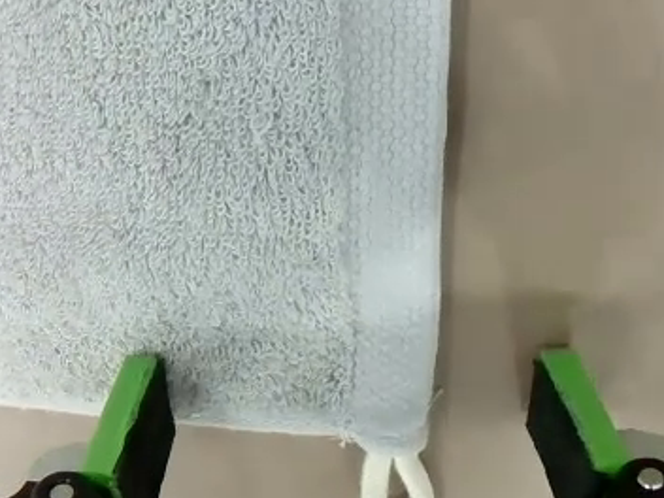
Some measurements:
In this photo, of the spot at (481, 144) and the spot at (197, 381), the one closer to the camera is the spot at (481, 144).
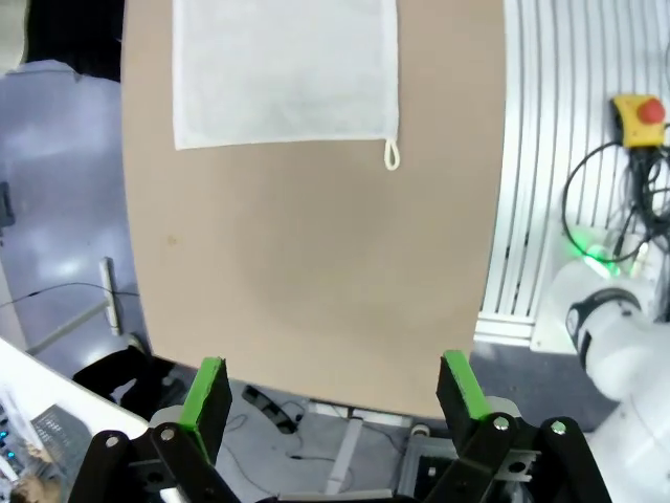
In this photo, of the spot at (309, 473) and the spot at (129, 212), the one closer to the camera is the spot at (129, 212).
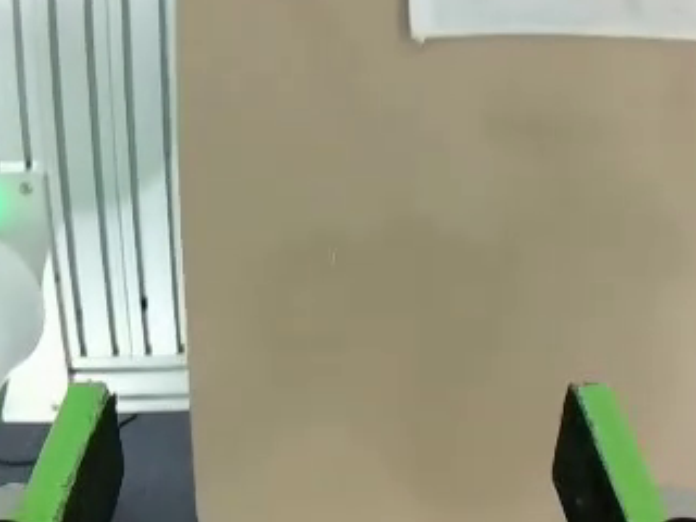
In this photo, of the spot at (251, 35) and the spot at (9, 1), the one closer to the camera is the spot at (251, 35).
